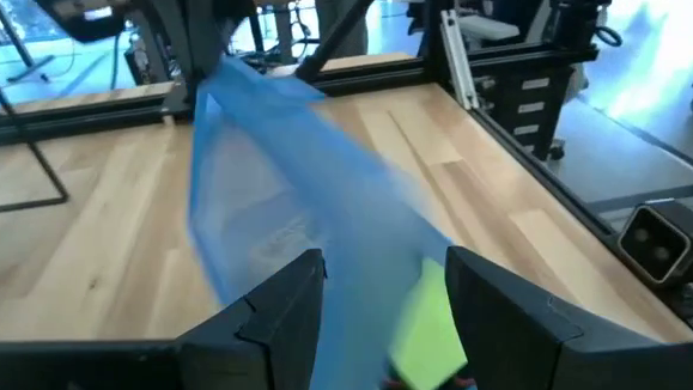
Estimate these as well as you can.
Not the pixel distance, the real one: how far is the surface at 510,127 from the surface at 521,205? Report lengths in inches. About 14.5 in
Pick the nearer of the surface at 263,334 and the surface at 164,328. The surface at 263,334
If I'm looking through this camera, how far away is the surface at 510,127? Report lengths in inches. About 27.1 in
Is the surface at 348,61 nearer the camera than the surface at 49,219, or is it the reverse? The surface at 49,219
the camera and the surface at 210,364 more than 4 in apart? Yes or no? No
